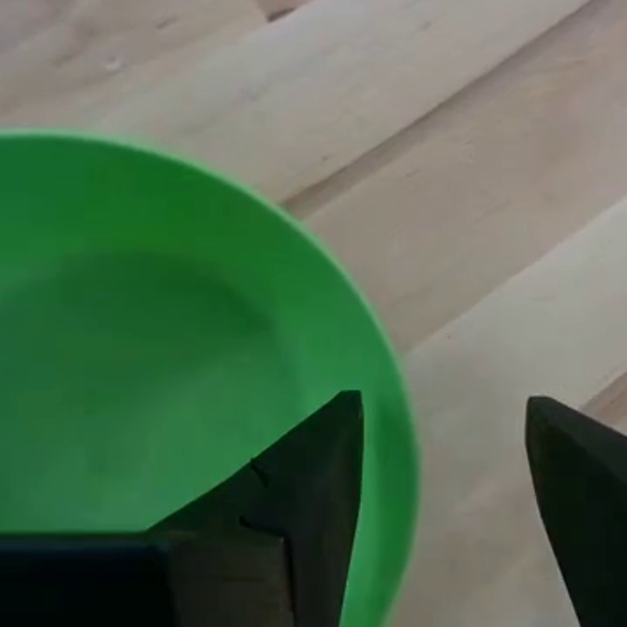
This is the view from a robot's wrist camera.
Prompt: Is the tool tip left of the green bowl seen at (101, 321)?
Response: no

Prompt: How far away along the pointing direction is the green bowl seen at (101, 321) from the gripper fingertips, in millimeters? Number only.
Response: 39

